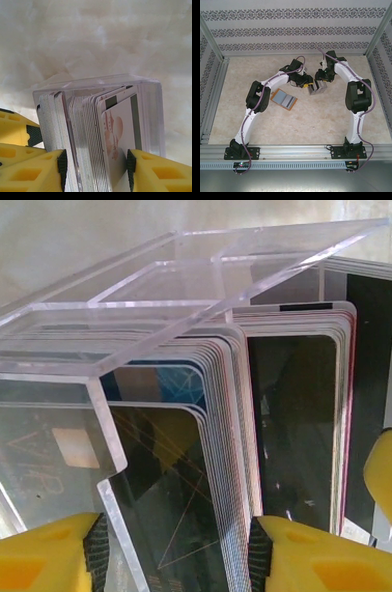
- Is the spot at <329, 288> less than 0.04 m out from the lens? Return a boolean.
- false
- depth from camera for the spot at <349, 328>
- 0.098 m
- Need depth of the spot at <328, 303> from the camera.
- 0.100 m
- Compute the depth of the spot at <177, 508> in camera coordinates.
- 0.090 m
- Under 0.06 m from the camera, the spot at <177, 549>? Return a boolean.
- false
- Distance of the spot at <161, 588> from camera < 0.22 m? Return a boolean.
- true
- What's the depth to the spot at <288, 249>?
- 0.110 m
